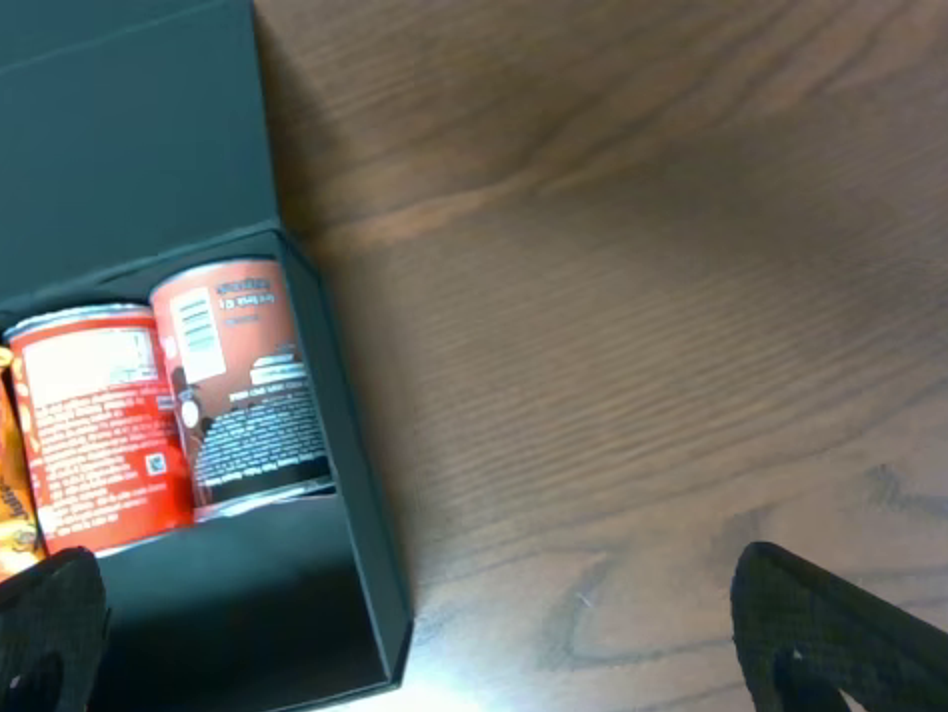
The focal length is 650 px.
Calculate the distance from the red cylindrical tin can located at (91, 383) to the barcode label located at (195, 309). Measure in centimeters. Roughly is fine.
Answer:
Just about 5 cm.
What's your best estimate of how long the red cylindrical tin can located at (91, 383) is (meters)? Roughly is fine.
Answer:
About 0.10 m, I think.
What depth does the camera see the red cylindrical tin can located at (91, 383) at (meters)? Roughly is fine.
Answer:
It's roughly 0.27 m from the lens.
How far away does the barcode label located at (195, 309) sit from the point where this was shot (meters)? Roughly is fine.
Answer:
I'd say 0.27 m.
